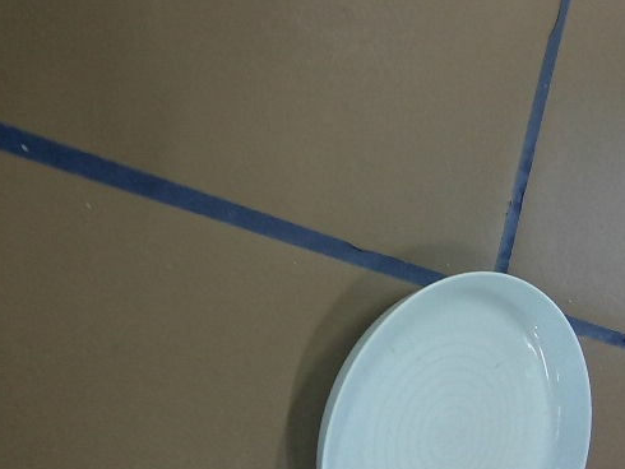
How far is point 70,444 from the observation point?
242 millimetres

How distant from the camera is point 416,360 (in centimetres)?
31.5

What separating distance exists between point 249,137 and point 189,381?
113 mm

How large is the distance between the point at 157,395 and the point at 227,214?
84mm

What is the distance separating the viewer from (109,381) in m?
0.248

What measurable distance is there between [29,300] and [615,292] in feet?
1.158

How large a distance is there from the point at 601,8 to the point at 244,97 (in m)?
0.254

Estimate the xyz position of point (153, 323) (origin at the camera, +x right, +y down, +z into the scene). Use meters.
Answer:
(-0.068, 0.038, 0.255)

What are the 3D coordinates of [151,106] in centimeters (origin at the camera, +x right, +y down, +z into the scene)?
(-6.8, -5.4, 24.9)

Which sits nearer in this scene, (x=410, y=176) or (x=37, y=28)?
(x=37, y=28)

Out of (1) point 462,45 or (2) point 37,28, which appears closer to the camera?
(2) point 37,28

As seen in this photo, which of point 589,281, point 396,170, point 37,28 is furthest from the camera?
point 589,281

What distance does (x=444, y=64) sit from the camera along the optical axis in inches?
12.58

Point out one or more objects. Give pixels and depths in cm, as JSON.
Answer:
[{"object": "plate", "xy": [452, 416], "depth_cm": 33.1}]

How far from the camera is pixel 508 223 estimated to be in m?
0.348

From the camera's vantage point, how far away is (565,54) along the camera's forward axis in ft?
1.188

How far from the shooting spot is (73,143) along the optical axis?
23.6 cm

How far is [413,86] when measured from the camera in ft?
1.020
